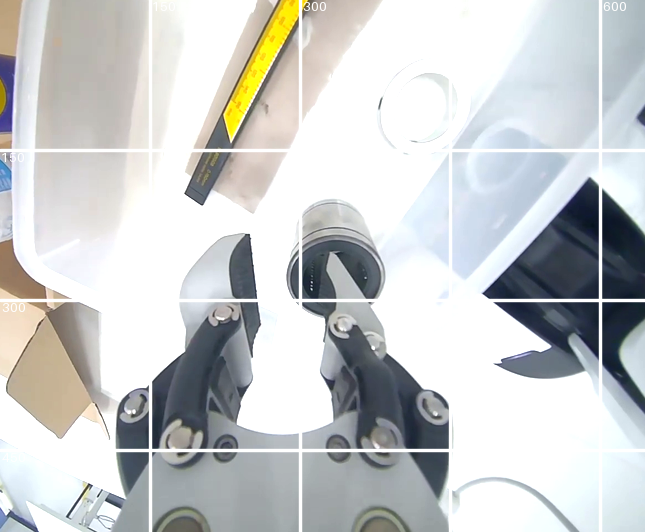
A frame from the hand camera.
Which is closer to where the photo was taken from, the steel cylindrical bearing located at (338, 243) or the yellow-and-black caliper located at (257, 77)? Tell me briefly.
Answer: That would be the steel cylindrical bearing.
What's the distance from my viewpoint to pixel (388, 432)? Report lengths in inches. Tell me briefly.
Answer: Close to 2.5 inches.
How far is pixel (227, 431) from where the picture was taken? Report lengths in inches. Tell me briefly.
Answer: Estimated at 2.4 inches.
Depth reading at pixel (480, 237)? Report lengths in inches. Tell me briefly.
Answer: It's about 4.8 inches away.
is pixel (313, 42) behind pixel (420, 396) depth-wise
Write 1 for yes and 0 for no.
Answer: 1
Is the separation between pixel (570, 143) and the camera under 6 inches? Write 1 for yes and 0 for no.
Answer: 1
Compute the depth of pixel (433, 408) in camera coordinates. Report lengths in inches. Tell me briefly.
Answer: Its depth is about 3.0 inches.
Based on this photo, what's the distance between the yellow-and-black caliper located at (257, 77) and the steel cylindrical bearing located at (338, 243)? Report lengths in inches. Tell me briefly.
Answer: Close to 4.4 inches.
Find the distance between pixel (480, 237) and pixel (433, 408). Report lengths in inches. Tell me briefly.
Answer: Just about 3.1 inches.
